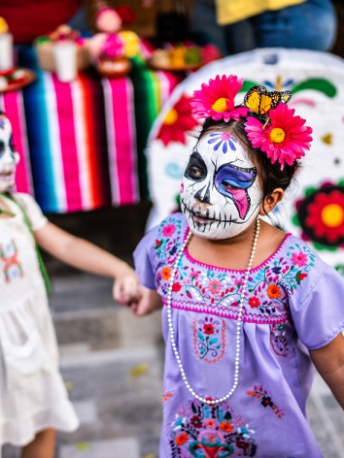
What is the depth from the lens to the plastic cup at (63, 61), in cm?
332.4
